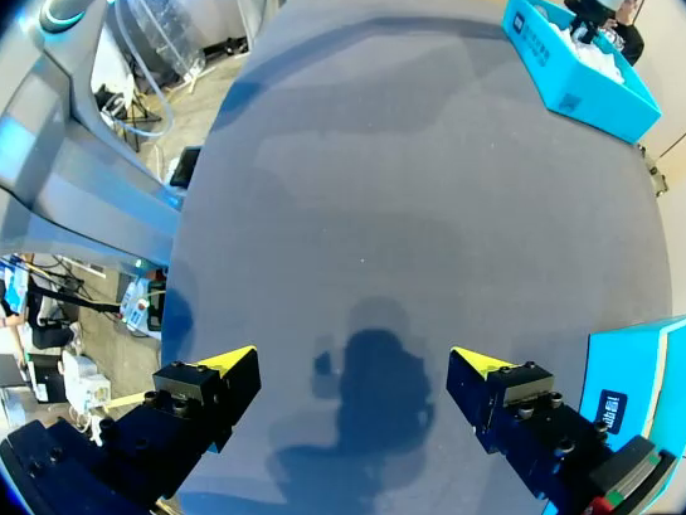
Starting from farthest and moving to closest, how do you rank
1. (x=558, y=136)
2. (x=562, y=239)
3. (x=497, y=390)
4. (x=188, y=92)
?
(x=188, y=92) > (x=558, y=136) > (x=562, y=239) > (x=497, y=390)

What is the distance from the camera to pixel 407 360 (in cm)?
28.6

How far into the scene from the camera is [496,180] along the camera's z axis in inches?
12.54

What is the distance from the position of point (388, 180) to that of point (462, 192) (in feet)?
0.34

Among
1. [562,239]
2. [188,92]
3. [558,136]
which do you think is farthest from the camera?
[188,92]

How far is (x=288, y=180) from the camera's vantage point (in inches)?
14.26

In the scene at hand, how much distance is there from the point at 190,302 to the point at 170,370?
32.0 cm

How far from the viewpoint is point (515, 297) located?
0.28 meters

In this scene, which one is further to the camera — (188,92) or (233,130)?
(188,92)

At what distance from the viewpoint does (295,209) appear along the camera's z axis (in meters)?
0.35

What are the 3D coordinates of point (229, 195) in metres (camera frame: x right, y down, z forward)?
(-0.174, -0.094, 0.372)

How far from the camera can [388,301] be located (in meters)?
0.30

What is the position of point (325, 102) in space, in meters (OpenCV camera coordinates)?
(-0.032, -0.260, 0.391)

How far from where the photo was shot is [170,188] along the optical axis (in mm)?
919

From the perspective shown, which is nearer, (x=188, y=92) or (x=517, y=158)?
(x=517, y=158)

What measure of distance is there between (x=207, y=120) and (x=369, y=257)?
180.6 cm

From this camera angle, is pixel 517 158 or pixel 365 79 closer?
pixel 517 158

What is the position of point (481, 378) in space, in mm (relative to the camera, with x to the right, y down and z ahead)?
(45, 40, 73)

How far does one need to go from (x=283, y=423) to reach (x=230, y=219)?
0.29 metres

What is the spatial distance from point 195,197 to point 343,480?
477 mm

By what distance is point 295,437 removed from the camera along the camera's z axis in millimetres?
280

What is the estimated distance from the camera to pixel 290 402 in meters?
0.29

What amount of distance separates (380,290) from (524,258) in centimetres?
19.7
